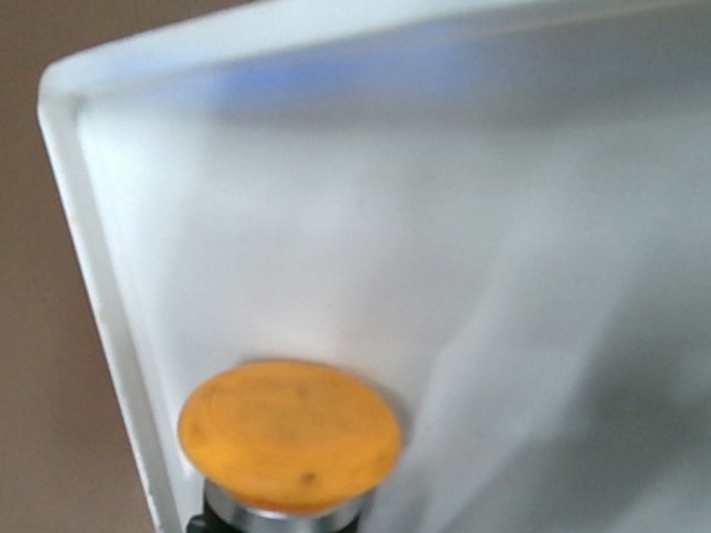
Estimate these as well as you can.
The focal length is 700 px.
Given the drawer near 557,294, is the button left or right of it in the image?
Left.

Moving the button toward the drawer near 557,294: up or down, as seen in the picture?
Up.

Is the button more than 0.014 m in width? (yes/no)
Yes.

